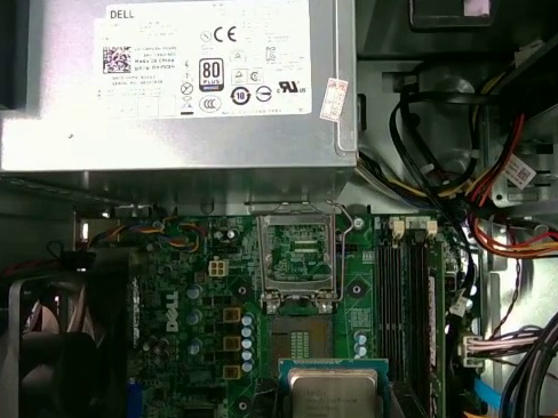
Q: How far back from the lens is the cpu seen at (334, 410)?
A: approximately 14.6 cm
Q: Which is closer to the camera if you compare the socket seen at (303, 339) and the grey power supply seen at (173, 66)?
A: the grey power supply
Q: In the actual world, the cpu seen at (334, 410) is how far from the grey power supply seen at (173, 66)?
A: approximately 13.1 cm
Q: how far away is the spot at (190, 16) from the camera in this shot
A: approximately 16.6 cm
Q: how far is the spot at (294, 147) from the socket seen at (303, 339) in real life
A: approximately 17.0 cm
